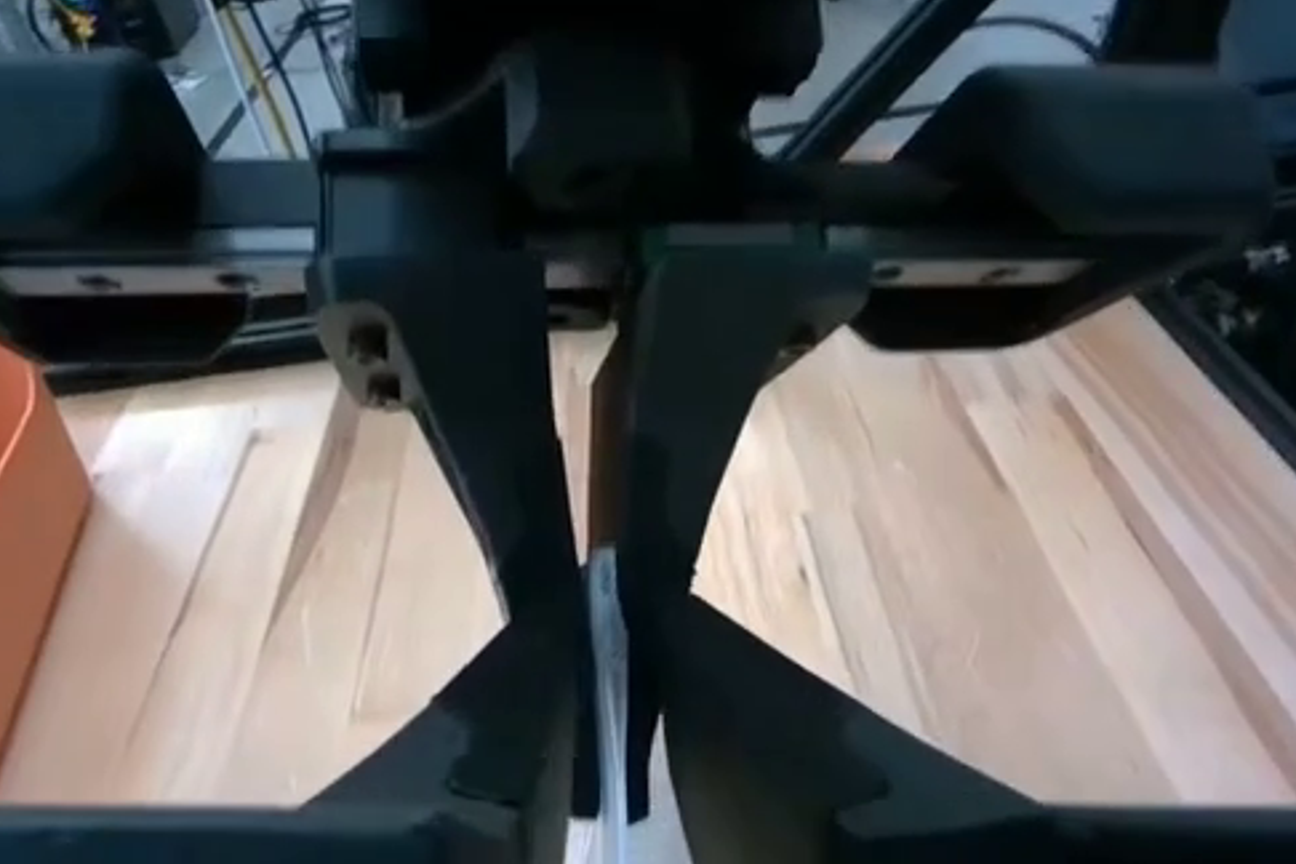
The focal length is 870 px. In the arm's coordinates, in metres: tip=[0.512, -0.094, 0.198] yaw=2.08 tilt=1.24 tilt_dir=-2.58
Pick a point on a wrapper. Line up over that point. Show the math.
Wrapper: pixel (601, 689)
Going straight down, the gripper lands: below the picture
Gap right in the picture ≈ -0.003 m
Gap up in the picture ≈ -0.003 m
Picture right, in the arm's axes = (cos(yaw), sin(yaw)) = (cos(2.08), sin(2.08)) = (-0.487, 0.873)
Picture up, in the arm's axes = (-sin(yaw), cos(yaw)) = (-0.873, -0.487)
Move = gap right × picture right + gap up × picture up = -0.003 × (-0.487, 0.873) + (-0.003) × (-0.873, -0.487) = (0.004, -0.001) m
New position = tip + move = (0.512, -0.094) + (0.004, -0.001) = (0.516, -0.095) m
Distance to move = √(0.004² + (-0.001)²) = 0.004 m
Already lined up (within 0.02 m)? 0.004 < 0.02, so yes
